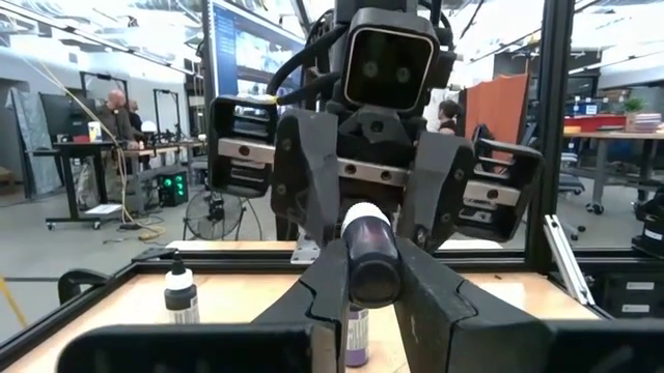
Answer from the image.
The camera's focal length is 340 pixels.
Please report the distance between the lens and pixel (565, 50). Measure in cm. 53.3 centimetres
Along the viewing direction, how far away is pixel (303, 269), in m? 0.605 metres
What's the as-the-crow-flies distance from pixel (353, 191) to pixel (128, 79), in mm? 5863 millimetres
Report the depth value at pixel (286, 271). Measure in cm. 60.1 centimetres
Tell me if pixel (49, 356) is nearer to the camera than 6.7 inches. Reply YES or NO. NO
